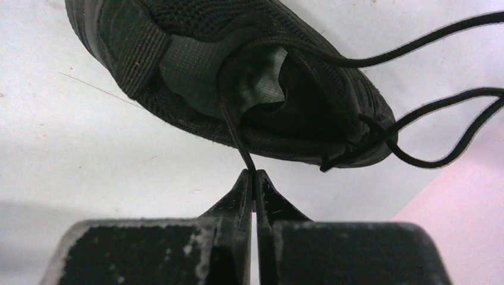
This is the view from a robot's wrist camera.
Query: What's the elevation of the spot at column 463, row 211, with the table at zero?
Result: 69 mm
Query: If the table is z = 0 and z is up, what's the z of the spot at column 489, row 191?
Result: 70 mm
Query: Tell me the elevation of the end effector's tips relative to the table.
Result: 88 mm
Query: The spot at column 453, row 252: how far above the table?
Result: 107 mm
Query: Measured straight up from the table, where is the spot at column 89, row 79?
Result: 0 mm
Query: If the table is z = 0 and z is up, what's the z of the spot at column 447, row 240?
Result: 88 mm
